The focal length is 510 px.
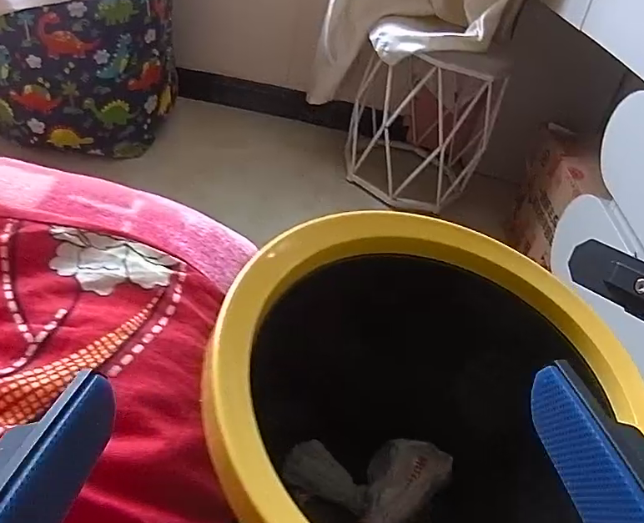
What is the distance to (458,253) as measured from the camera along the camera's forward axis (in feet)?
1.12

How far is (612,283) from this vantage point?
0.17m

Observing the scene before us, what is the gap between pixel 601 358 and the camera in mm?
303

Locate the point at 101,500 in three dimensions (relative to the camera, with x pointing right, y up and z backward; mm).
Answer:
(-92, -102, -186)

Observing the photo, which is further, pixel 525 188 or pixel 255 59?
pixel 255 59

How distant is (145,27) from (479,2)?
757mm

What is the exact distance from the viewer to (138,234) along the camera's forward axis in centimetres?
31.8

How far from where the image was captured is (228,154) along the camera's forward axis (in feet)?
4.31

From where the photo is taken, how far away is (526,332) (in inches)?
13.55

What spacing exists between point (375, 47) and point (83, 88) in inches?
26.31

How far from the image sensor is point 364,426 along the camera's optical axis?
1.415ft

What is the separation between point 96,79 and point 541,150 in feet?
3.50

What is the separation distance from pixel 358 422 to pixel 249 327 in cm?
23.0

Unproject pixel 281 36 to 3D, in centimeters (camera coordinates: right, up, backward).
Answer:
(-11.3, 62.8, -133.9)

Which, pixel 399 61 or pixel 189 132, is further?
pixel 189 132

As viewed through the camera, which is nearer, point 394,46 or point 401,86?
point 394,46

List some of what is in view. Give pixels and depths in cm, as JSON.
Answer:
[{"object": "dinosaur-print laundry basket", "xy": [84, 80], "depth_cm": 99.5}, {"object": "red floral blanket", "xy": [1, 305], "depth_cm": 23.9}]

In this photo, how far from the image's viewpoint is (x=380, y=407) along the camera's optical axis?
1.367ft
